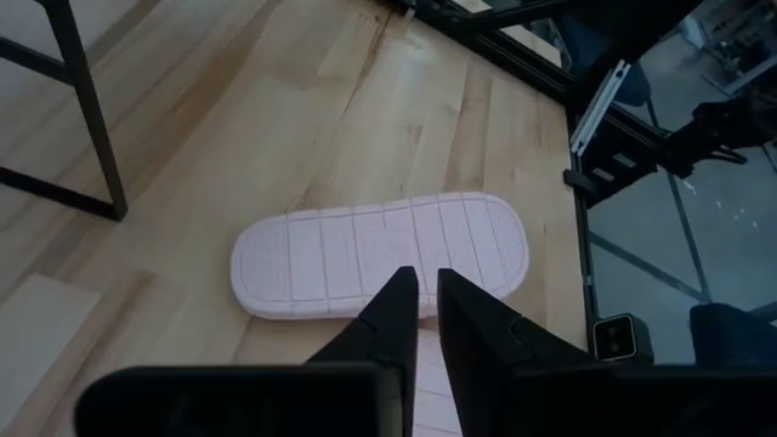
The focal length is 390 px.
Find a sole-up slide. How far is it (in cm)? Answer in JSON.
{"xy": [317, 256], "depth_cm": 29.1}
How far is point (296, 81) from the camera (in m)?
0.432
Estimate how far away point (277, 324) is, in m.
0.298
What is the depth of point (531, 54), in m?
0.680
